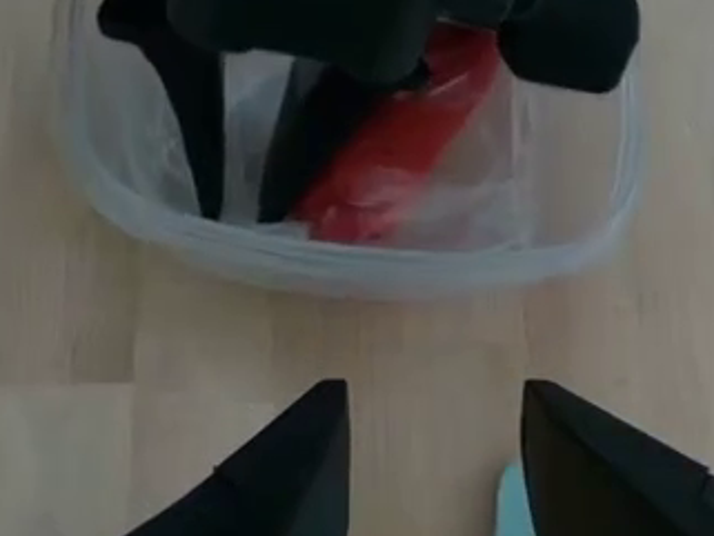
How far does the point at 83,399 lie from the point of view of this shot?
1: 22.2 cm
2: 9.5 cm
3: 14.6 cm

1: 22.2 cm

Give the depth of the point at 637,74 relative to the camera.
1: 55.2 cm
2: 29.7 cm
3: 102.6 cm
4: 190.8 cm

2: 29.7 cm

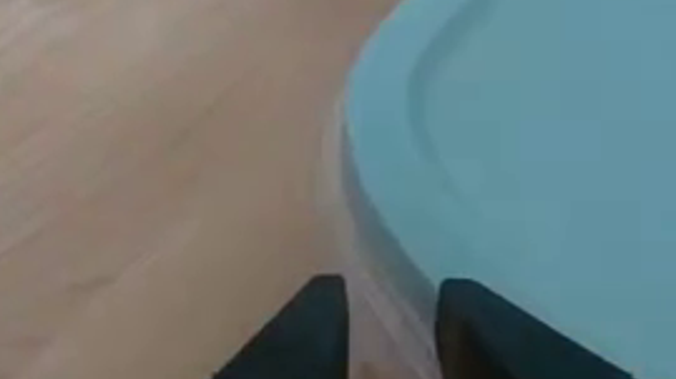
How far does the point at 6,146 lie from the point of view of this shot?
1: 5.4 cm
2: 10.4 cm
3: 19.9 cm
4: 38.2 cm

3: 19.9 cm

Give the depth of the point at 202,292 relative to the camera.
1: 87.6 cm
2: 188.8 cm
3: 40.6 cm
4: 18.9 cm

4: 18.9 cm

